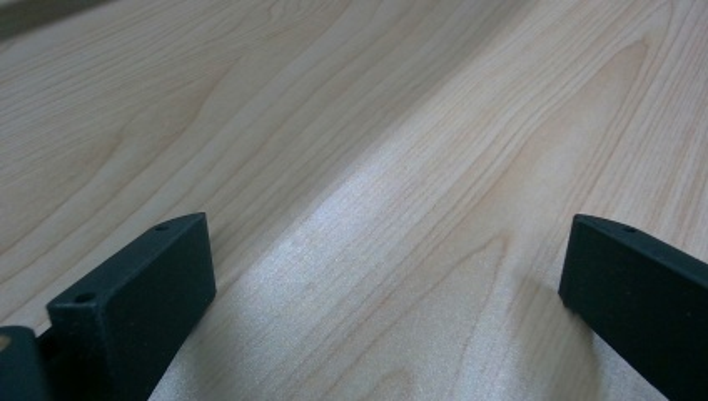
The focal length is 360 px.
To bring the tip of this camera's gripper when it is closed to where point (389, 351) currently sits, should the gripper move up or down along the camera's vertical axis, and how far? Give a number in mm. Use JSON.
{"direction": "down", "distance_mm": 41}

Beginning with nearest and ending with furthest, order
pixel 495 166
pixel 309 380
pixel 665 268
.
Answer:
pixel 665 268, pixel 309 380, pixel 495 166

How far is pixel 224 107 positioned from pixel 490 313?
143 mm

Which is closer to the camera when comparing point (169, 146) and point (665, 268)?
point (665, 268)

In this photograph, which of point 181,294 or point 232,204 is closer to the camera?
point 181,294

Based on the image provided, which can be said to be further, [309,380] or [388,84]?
[388,84]

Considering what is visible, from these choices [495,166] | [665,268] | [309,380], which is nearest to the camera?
[665,268]

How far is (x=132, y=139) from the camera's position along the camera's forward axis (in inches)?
6.30

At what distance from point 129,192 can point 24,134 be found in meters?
0.065

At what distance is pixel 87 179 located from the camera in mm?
149

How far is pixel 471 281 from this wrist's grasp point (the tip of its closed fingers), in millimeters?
41

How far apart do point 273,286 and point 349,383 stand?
41 mm

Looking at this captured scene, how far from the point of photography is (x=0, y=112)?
0.552 ft

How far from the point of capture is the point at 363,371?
114mm

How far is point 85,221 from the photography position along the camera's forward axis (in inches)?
5.49

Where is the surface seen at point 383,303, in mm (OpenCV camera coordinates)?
(10, 35, 125)

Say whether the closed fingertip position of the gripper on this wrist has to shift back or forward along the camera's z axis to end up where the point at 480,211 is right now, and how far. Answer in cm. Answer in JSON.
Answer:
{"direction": "forward", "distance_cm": 2.9}

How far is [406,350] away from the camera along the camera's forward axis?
11.7 centimetres

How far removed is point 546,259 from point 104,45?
0.788ft

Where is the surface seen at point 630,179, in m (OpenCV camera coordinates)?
(0.115, -0.009, 0.150)

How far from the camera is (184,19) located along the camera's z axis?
0.682ft

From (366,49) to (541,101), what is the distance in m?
0.092

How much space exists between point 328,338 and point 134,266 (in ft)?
0.228

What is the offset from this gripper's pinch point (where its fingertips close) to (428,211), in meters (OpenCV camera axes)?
(0.019, -0.003, 0.029)

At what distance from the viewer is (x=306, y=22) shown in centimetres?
20.5

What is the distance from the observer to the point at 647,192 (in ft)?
0.481

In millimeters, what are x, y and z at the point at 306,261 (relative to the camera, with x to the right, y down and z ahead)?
(-17, 22, 132)
